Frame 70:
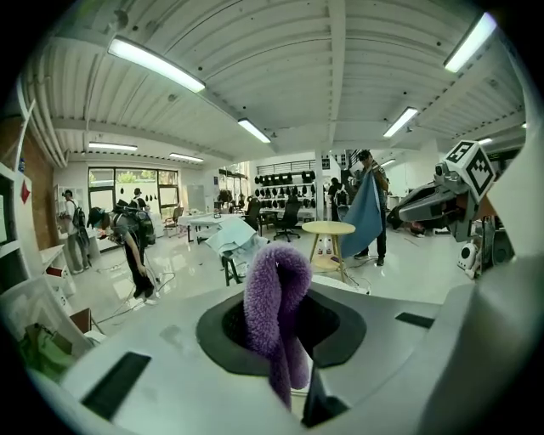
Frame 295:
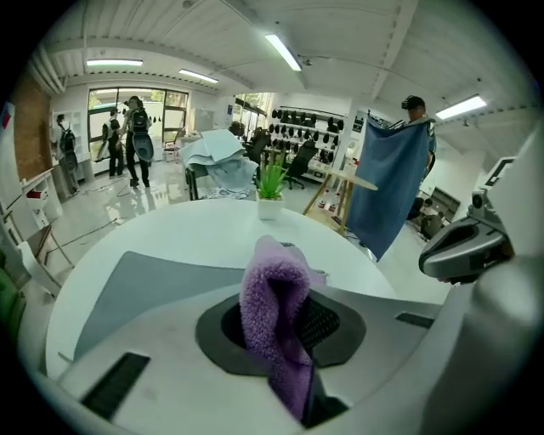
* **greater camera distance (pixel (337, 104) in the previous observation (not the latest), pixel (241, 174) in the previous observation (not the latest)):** pixel (241, 174) in the previous observation (not the latest)
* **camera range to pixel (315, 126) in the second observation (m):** 2.83
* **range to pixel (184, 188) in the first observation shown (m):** 4.40
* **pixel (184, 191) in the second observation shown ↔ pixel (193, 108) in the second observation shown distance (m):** 4.03
